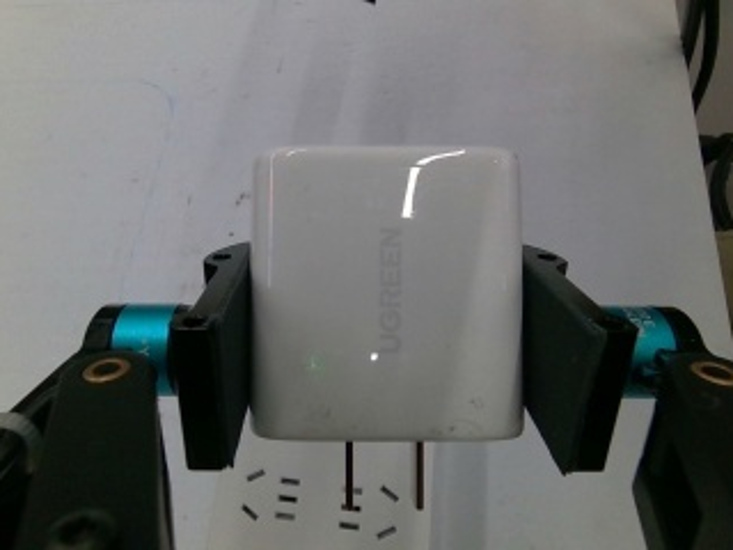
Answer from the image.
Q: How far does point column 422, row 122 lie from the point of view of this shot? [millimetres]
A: ~294 millimetres
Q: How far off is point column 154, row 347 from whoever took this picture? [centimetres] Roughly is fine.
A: ~7 centimetres
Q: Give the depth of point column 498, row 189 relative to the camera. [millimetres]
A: ~82 millimetres
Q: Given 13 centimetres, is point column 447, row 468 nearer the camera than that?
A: no
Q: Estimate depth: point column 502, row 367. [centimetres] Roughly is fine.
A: ~8 centimetres
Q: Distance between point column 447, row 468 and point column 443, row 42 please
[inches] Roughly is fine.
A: ~10 inches
